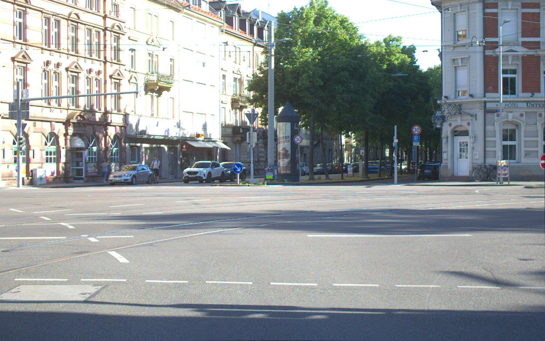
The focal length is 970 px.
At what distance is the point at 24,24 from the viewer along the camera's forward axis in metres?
61.2

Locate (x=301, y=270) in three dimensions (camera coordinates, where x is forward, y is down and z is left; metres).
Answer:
(12.26, 1.30, -0.39)

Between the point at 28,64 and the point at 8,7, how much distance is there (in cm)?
422

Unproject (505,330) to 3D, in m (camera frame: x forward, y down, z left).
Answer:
(8.42, 1.41, -2.03)

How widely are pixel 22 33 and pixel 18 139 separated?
21.6 feet

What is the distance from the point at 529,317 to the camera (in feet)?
29.7

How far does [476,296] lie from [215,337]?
3548 mm

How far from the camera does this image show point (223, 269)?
1218 cm

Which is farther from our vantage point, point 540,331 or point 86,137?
point 86,137

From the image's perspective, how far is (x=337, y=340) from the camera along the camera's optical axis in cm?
787

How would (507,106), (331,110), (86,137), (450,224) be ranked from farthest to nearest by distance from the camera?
(331,110), (86,137), (507,106), (450,224)

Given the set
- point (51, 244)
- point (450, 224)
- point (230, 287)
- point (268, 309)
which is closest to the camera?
point (268, 309)

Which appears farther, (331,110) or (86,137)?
(331,110)

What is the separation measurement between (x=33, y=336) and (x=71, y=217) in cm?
1390

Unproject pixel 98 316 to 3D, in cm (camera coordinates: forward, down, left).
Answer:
(860, 131, 152)

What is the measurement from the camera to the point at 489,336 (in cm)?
811

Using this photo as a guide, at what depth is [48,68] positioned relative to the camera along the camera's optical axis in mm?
63844

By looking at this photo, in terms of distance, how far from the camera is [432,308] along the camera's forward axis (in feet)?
31.1

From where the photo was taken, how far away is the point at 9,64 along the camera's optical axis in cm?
5910

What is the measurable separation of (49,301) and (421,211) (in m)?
15.2

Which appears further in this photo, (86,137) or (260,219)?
(86,137)

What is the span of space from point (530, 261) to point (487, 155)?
44.8 m

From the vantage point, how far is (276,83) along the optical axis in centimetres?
6852
